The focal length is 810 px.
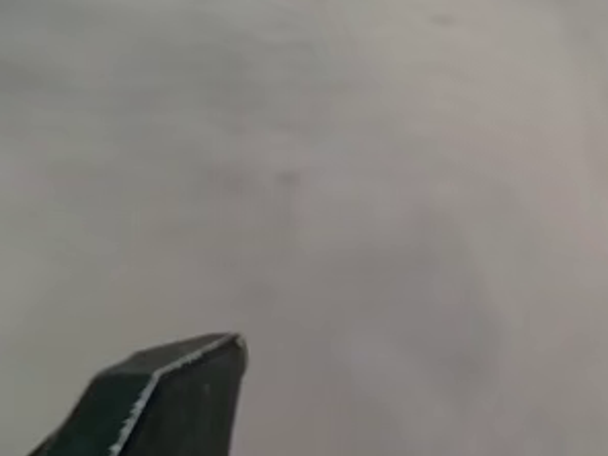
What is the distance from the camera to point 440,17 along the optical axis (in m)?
0.273

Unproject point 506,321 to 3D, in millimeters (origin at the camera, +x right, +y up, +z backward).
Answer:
(51, -23, -198)

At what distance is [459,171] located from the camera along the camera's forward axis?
230 mm

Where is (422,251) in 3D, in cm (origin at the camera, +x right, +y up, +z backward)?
(3.1, -0.6, -20.9)

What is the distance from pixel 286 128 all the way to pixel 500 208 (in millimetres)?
63

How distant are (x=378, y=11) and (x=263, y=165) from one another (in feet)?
0.267

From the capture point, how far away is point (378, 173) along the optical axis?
0.738 ft

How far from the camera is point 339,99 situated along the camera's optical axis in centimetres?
24.2

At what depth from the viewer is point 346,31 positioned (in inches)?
10.29

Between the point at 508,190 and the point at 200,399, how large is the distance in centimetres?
16.1

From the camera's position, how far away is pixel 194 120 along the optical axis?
22.8 centimetres

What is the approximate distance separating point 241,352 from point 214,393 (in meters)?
0.012

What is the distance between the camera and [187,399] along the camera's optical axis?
83mm

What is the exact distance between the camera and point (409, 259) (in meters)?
0.207

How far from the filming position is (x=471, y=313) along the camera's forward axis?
199mm

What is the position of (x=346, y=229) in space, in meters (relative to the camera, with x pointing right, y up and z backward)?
(0.011, 0.000, -0.210)
